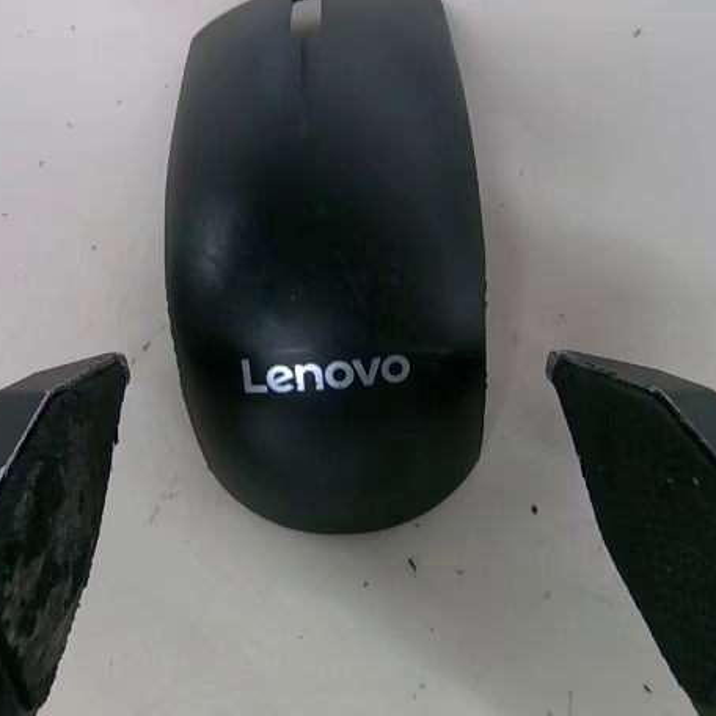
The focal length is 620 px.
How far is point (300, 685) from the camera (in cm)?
10.6
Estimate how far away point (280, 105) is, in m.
0.112
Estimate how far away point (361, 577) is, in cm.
11.0
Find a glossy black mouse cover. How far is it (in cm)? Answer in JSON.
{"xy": [325, 233], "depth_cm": 10.2}
